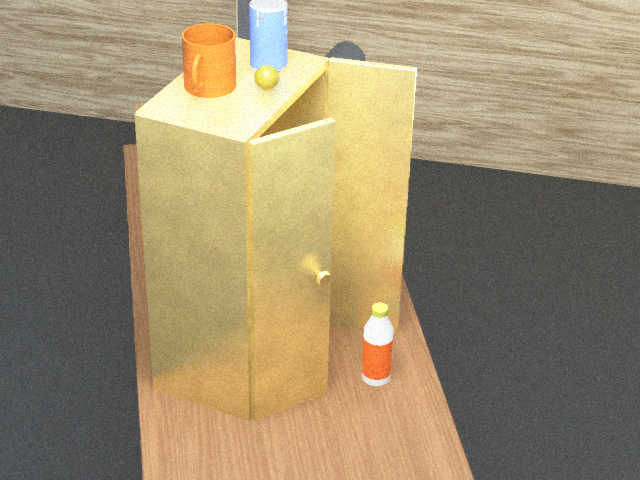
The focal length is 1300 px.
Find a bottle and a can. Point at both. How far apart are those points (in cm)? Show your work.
Bottle: at (377, 347), depth: about 246.9 cm
Can: at (268, 33), depth: about 224.8 cm
Offset across the image: about 59.3 cm
Depth offset = 246.9 - 224.8 = 22.1 cm
Straight-line distance = sqrt(offset across the image^2 + depth offset^2) = sqrt(59.3^2 + 22.1^2) = 63.3 cm
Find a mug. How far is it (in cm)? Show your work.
Position in the image: (209, 60)
Edge pixels: (209, 23), (209, 97)
Size in the image = 97 - 23 = 74 px
True size: about 13.2 cm
Depth = focal length * true size / size in the image = 1300 * 13.2 / 74 = 231.9 cm
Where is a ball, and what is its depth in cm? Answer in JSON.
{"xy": [266, 77], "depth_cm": 221.4}
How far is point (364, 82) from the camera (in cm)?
235.1
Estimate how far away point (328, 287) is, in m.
2.352
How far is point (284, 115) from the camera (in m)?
2.436
